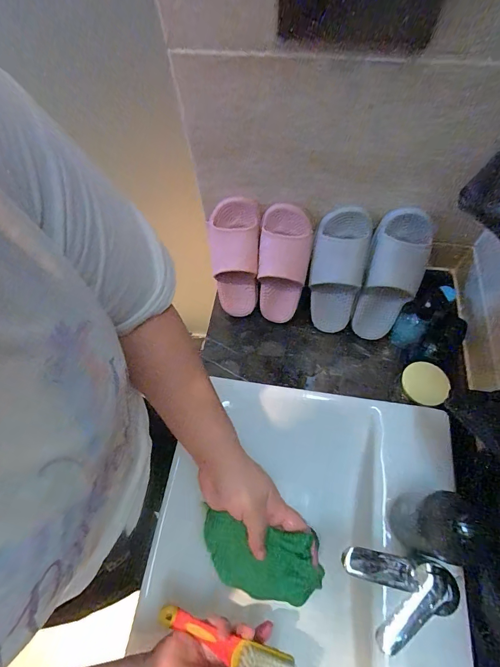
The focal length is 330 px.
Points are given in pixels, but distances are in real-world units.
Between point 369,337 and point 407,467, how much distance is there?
0.299 m

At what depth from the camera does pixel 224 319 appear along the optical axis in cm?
78.5

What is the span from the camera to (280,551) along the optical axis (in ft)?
1.134

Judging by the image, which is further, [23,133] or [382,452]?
[382,452]

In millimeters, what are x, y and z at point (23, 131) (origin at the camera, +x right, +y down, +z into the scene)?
(-131, -116, 193)

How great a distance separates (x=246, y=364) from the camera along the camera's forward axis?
2.538ft

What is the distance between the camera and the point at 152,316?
36.3 centimetres

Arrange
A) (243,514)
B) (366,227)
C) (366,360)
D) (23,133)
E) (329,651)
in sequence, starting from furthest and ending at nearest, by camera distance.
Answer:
(366,360)
(366,227)
(329,651)
(243,514)
(23,133)

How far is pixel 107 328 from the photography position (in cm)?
28.5

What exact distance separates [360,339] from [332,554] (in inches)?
16.33

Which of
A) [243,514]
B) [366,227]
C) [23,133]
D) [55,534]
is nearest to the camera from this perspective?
[23,133]

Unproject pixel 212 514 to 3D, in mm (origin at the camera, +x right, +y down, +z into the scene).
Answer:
(-43, 212, 390)

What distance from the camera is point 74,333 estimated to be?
0.241m

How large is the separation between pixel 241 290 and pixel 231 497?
1.481ft

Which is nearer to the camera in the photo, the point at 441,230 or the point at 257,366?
the point at 441,230

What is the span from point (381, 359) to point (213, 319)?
386mm

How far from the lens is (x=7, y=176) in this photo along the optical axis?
18.7 centimetres

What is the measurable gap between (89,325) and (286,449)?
436 mm

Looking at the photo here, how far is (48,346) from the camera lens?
217 millimetres

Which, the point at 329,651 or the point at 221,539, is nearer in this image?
the point at 221,539

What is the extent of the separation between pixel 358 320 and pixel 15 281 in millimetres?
648

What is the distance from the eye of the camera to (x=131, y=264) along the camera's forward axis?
31.8cm

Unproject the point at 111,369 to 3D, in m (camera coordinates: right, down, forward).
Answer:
(-0.117, 0.030, 0.281)
